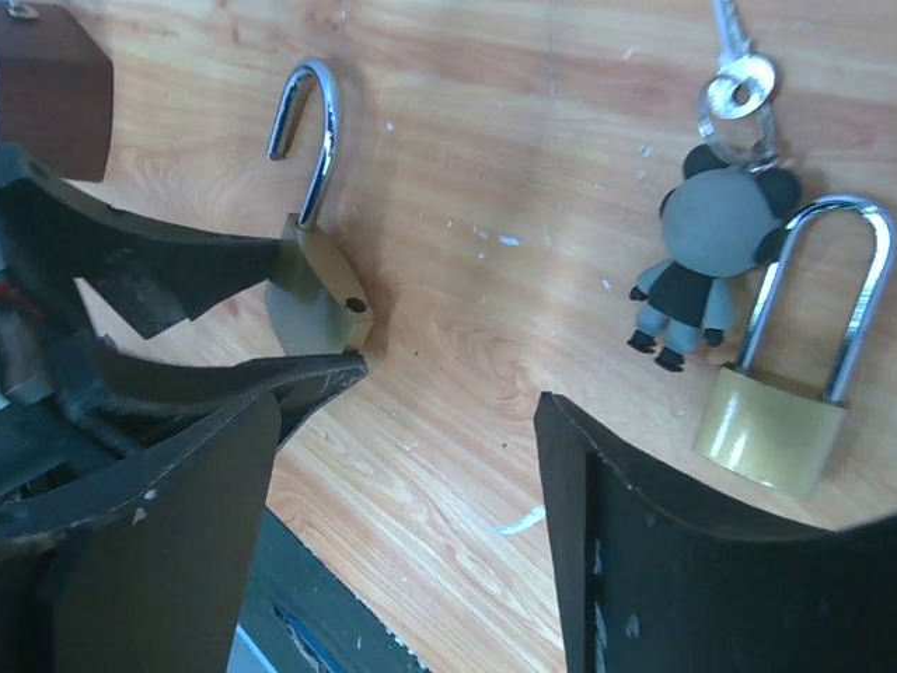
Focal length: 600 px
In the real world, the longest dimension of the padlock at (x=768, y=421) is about 7 cm.
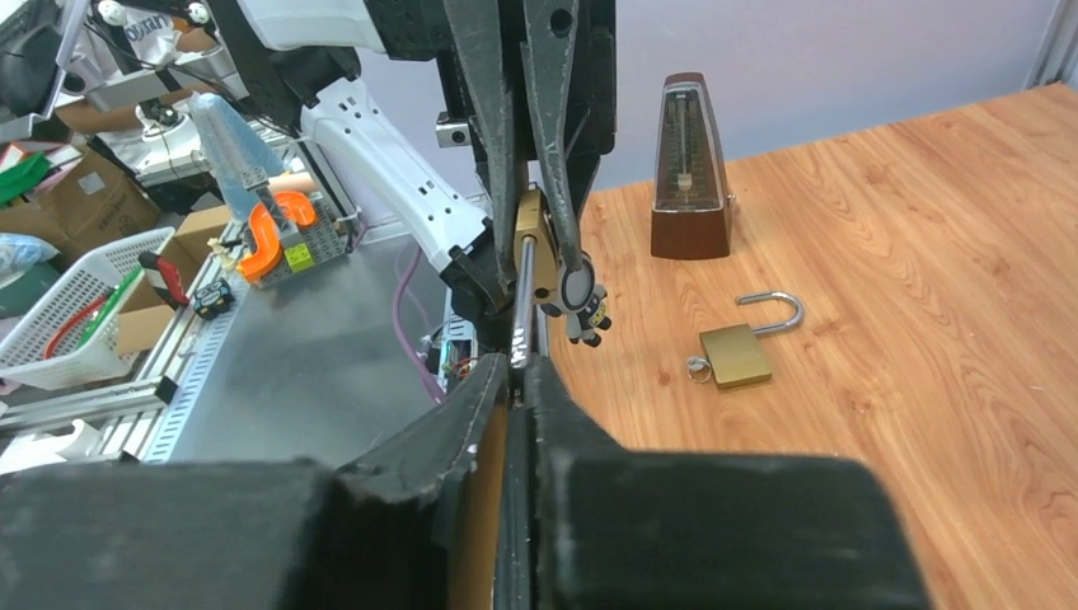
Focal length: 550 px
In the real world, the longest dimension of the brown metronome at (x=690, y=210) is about 21 cm.
